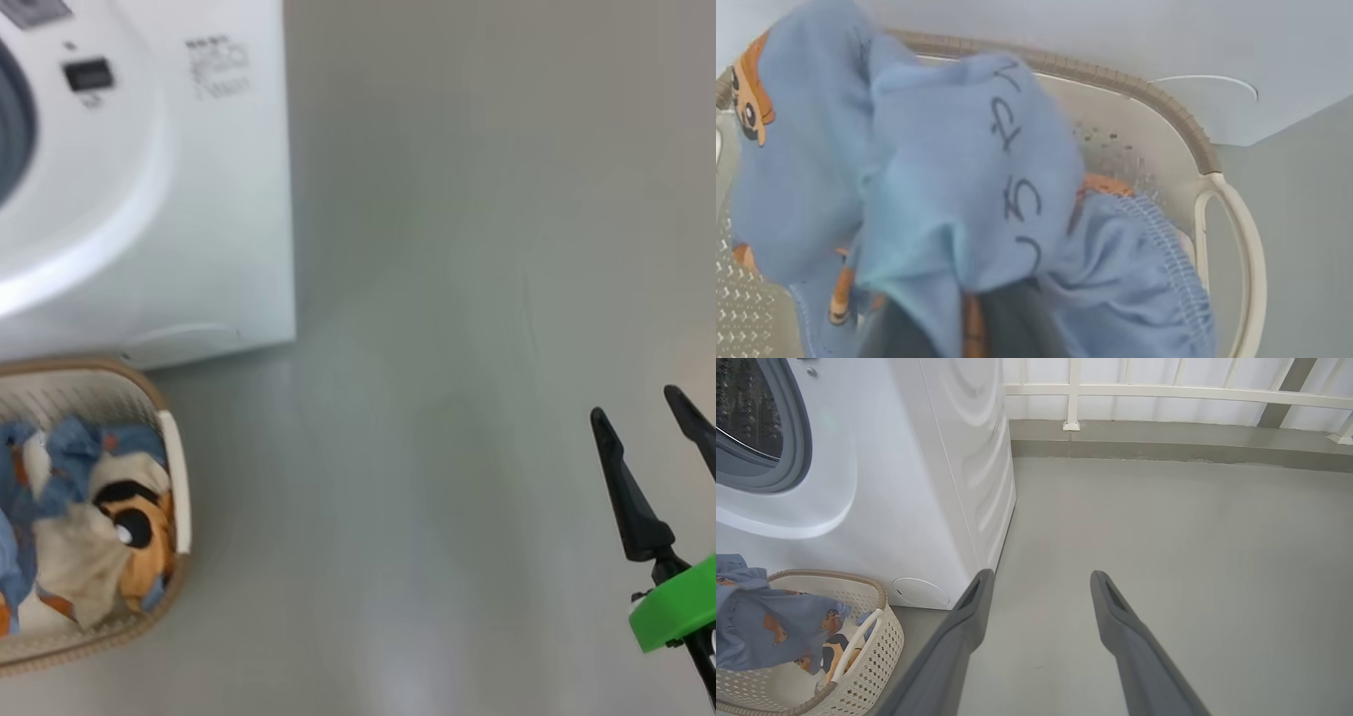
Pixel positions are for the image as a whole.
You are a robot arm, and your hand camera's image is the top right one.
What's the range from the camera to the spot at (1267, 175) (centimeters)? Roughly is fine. The spot at (1267, 175) has a depth from the camera of 42 cm.
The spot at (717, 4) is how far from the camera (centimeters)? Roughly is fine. In this image, the depth of the spot at (717, 4) is roughly 22 cm.
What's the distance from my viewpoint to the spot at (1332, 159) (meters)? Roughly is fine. Measured from the camera, the spot at (1332, 159) is 0.44 m away.
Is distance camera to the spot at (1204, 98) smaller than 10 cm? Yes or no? no
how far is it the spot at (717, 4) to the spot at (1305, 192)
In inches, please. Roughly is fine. From the spot at (717, 4) to the spot at (1305, 192) it is 18 in.
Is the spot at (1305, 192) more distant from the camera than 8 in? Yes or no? yes
